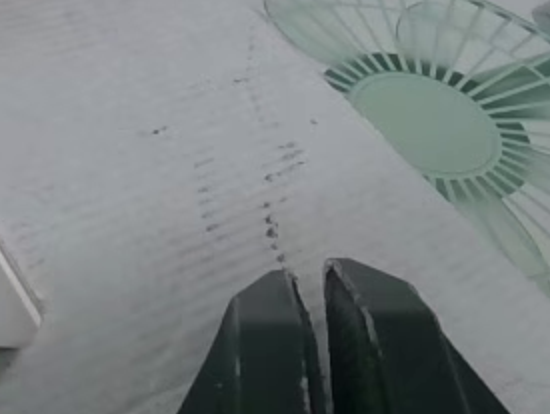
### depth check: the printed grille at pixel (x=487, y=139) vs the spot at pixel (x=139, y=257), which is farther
printed grille at pixel (x=487, y=139)

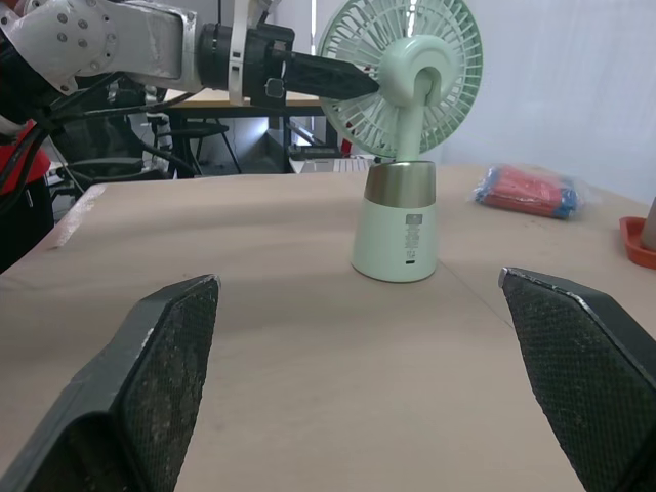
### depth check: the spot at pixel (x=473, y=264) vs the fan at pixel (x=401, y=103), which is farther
spot at pixel (x=473, y=264)

